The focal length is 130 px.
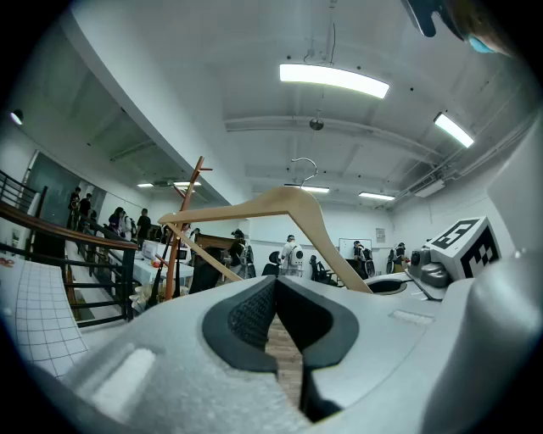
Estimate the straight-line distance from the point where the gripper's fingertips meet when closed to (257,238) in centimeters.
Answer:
423.8

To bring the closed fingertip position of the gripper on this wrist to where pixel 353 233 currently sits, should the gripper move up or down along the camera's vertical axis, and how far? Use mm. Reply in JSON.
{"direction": "down", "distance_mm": 622}

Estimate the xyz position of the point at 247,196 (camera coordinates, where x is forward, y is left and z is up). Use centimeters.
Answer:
(403.4, 78.7, 57.0)

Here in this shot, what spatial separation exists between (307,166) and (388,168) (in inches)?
86.95

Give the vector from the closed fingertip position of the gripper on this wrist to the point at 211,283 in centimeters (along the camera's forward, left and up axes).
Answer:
(116.2, 69.2, -74.1)

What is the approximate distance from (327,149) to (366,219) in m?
3.06

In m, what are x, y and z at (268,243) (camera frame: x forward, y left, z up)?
(4.228, 0.112, -1.004)

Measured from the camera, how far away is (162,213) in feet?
16.54

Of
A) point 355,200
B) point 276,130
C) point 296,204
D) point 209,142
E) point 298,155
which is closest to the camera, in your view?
point 296,204

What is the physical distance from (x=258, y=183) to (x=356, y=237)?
12.635 feet

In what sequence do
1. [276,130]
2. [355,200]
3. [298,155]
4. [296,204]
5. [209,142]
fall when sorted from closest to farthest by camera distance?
[296,204] < [209,142] < [276,130] < [298,155] < [355,200]

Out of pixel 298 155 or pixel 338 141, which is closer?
pixel 338 141

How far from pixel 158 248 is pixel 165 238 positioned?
3.26m

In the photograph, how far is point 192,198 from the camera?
16.751 feet

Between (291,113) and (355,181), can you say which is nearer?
(291,113)

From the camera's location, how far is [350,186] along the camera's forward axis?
3.31 metres

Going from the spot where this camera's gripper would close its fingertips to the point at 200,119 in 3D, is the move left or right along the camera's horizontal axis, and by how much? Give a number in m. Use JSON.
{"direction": "left", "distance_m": 1.085}

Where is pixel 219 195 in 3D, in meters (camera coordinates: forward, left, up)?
(2.504, 1.078, 0.382)

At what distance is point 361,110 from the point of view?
156.2 centimetres

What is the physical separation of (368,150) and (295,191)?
3302 millimetres

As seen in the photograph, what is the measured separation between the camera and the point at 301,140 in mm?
2483

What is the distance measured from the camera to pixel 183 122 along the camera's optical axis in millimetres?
1245

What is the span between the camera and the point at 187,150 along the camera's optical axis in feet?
4.72

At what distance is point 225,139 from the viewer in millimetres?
2294

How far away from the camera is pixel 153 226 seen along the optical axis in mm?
4942

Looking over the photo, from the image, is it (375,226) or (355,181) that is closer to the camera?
(355,181)

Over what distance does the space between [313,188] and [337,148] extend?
1101 mm
